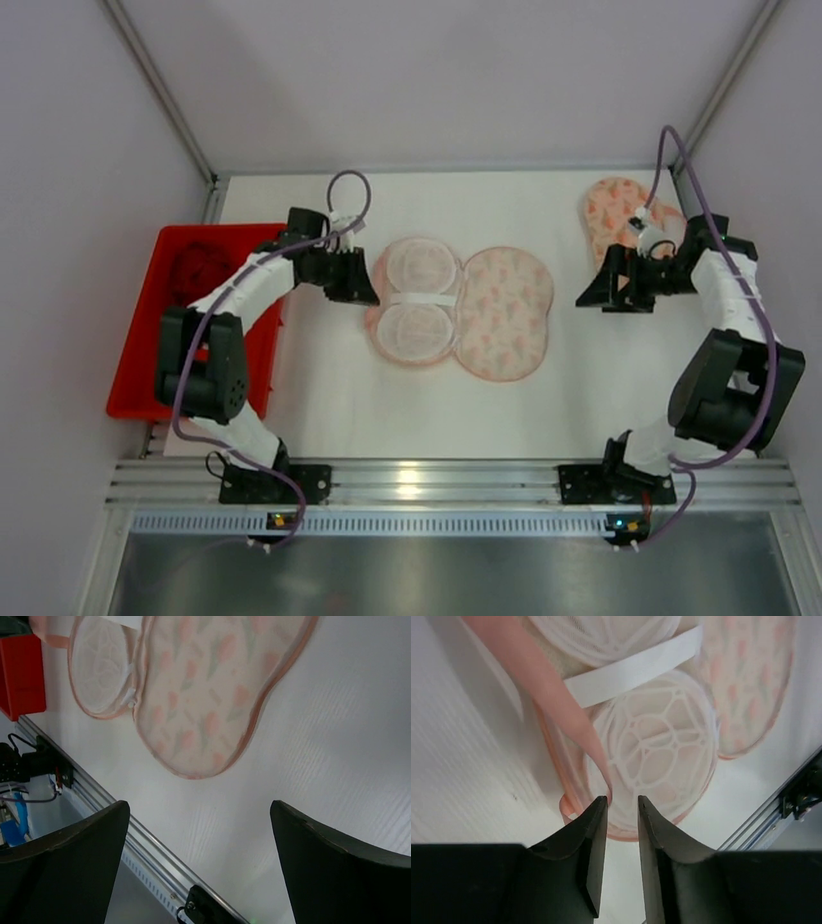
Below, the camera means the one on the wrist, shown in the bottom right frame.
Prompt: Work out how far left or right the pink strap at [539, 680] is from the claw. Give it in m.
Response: 0.056 meters left.

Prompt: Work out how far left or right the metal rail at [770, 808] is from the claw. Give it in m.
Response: 0.289 meters right.

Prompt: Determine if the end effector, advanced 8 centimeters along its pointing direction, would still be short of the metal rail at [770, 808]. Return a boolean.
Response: True

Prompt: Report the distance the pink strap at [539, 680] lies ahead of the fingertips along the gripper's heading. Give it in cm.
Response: Approximately 7.3 centimeters.

